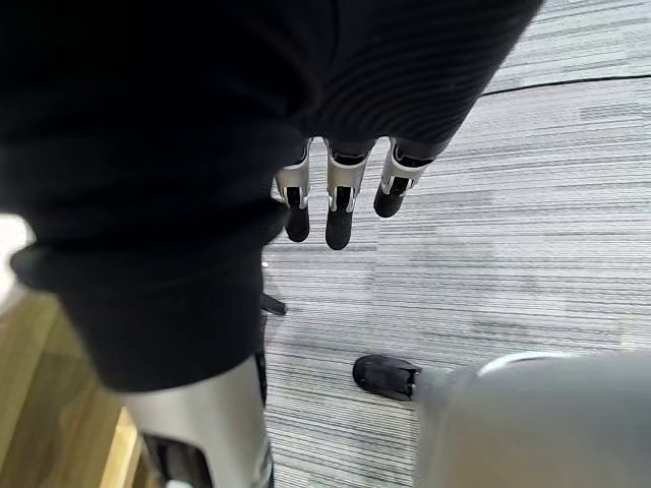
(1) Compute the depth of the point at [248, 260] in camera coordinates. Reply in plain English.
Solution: The point at [248, 260] appears at a camera distance of 57 mm.
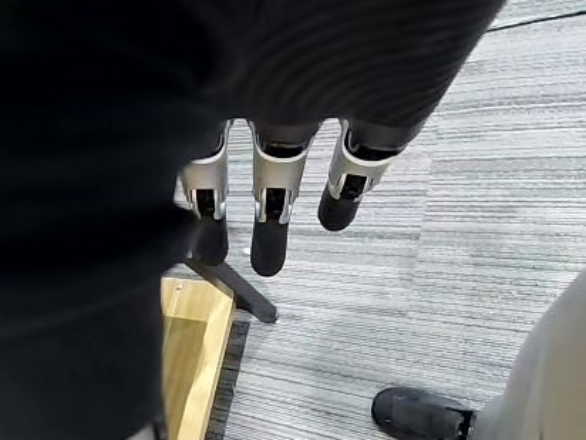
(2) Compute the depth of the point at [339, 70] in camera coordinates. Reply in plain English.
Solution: The point at [339, 70] appears at a camera distance of 76 mm.
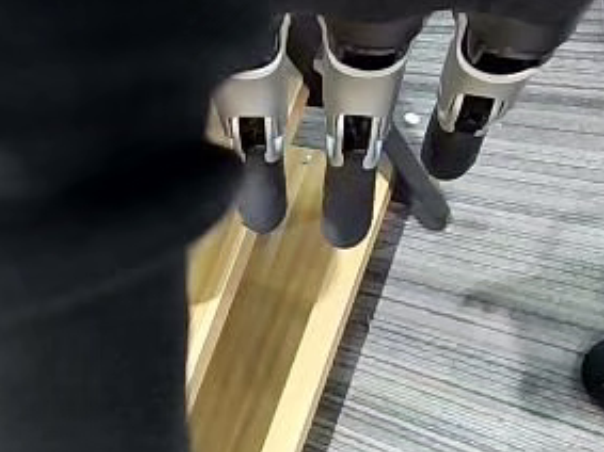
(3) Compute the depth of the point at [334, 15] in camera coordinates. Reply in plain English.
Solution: The point at [334, 15] appears at a camera distance of 85 mm.
